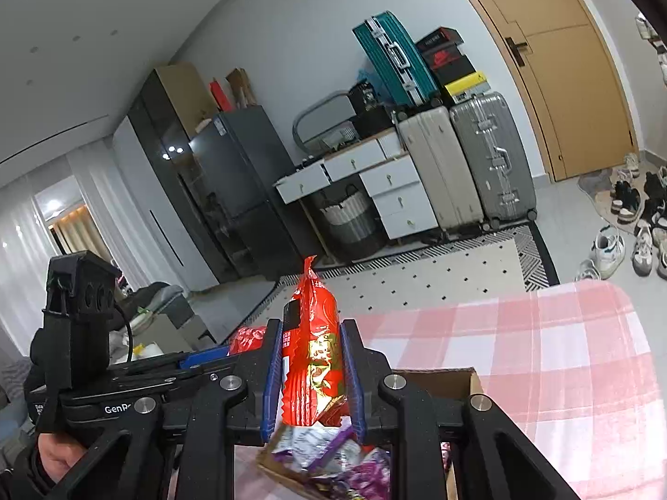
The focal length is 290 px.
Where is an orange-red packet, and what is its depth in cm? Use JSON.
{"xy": [314, 385], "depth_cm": 9.2}
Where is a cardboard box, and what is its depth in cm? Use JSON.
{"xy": [443, 383], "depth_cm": 25.6}
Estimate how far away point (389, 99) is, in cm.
149.9
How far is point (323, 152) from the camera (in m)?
2.098
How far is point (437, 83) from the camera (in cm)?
132.2
